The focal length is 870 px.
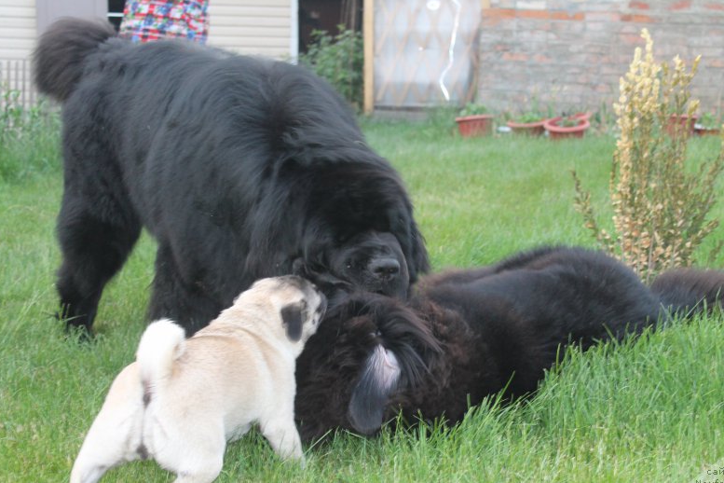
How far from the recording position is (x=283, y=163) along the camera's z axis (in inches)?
110

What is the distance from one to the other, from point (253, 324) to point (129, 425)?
0.52 m

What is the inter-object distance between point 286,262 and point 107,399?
0.75 m

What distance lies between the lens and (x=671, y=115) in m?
4.15

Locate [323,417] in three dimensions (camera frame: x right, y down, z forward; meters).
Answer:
(-0.12, 0.55, 2.71)

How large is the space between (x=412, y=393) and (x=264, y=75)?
1326 millimetres

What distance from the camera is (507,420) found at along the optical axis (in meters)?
2.75

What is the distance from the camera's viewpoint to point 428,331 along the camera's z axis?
276 cm

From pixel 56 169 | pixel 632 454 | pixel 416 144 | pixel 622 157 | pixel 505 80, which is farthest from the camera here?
pixel 505 80

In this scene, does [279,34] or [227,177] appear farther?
[279,34]

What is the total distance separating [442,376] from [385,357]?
0.21 metres

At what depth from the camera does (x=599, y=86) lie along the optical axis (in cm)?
1130

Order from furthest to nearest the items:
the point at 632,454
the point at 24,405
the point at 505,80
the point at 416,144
the point at 505,80 → the point at 416,144 → the point at 24,405 → the point at 632,454

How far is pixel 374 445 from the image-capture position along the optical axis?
2.63 meters

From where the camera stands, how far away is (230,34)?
1214 cm

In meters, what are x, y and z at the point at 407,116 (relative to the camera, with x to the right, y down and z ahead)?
(0.65, -1.77, 12.25)

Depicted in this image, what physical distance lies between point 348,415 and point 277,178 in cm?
78

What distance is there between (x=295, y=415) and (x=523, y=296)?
97 centimetres

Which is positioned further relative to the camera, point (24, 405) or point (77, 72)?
point (77, 72)

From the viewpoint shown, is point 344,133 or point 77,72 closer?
point 344,133

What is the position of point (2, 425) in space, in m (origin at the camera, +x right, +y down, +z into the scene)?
(-1.15, 0.59, 2.77)

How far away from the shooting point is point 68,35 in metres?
4.16

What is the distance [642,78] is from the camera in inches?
152
